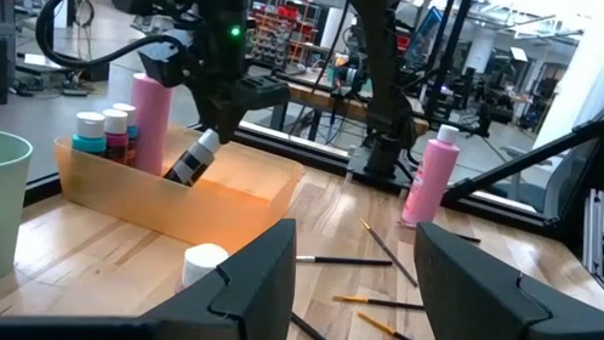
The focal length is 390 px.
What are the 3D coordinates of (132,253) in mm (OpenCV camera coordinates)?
(-171, 85, 405)

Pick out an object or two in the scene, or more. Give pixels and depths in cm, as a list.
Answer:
- tall pink bottle (153,119): 53.4 cm

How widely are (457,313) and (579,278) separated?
68.6cm

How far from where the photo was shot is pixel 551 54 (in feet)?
11.813

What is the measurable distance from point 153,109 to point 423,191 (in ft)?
1.334

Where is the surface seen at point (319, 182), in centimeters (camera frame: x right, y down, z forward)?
(3.3, 2.3, 71.8)

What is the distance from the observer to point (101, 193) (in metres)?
0.448

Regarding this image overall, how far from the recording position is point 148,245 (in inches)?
16.59

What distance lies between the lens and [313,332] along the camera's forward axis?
0.350 meters

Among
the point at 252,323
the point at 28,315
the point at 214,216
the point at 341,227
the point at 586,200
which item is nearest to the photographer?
the point at 252,323

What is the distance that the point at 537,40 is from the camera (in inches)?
143.14

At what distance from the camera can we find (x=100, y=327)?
1.43 inches

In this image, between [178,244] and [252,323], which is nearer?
[252,323]

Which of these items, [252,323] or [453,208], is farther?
[453,208]

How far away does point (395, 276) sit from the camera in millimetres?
471

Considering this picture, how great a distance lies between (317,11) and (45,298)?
10.477ft

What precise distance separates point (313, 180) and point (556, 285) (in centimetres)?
42.2

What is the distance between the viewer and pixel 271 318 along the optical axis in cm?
7.6
